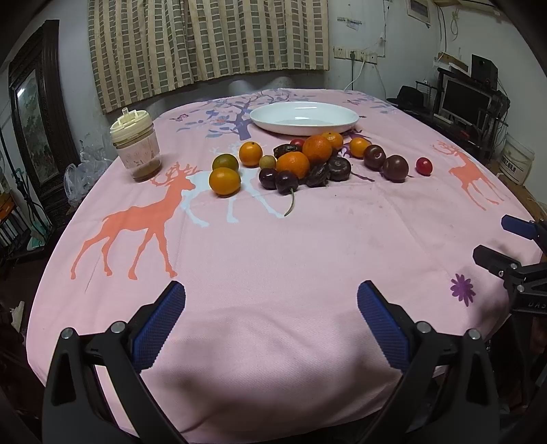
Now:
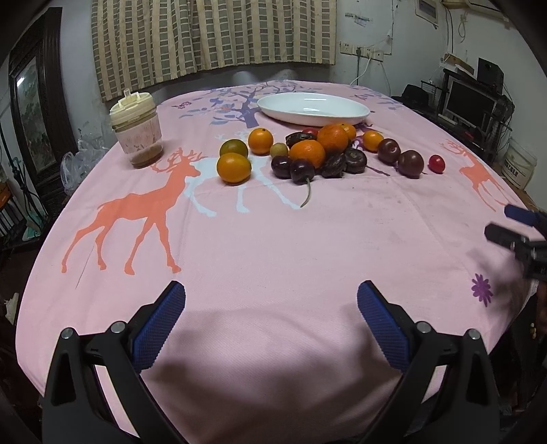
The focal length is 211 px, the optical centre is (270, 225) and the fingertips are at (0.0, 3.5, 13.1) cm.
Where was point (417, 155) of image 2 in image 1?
[401, 160]
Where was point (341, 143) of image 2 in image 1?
[324, 153]
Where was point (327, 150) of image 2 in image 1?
[311, 160]
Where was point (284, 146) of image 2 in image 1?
[272, 157]
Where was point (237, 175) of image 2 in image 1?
[228, 188]
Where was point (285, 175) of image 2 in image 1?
[272, 186]
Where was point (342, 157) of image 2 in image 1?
[325, 167]
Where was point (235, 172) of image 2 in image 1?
[225, 186]
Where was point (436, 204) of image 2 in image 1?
[420, 207]
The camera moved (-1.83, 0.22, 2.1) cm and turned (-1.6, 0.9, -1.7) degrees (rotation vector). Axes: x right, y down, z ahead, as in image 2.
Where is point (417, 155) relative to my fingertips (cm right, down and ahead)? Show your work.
Match in image 1: (401, 160)
Lens distortion: too large to triangulate
Depth ~ 23.3 cm
Right of the camera ~ 20.7 cm
Down from the camera ~ -9.8 cm
Offset = (right, down, depth) - fingertips = (20.7, -9.8, 23.3) - (0.0, 3.5, 13.1) = (20.7, -13.3, 10.2) cm
Would the fingertips close on that exact spot? no
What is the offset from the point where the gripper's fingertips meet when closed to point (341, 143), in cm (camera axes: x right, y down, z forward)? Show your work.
Match in image 1: (324, 153)
Lens distortion: too large to triangulate
Depth ~ 24.5 cm
Right of the camera ~ 9.0 cm
Down from the camera ~ -10.4 cm
Offset = (right, down, depth) - fingertips = (9.0, -10.4, 24.5) - (0.0, 3.5, 13.1) = (9.0, -13.9, 11.4) cm
Would the fingertips close on that exact spot? no
